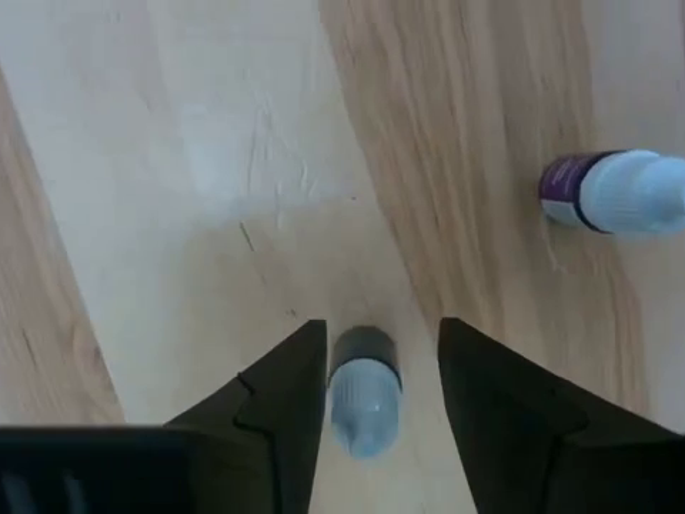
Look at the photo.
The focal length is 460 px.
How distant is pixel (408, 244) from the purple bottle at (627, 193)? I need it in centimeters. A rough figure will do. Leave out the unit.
6

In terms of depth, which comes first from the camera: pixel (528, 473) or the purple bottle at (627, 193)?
pixel (528, 473)

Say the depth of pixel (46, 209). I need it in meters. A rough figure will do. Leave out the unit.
0.13

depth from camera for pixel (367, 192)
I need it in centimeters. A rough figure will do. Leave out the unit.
13

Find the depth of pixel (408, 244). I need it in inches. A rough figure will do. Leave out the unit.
5

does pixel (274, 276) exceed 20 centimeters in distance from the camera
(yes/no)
No

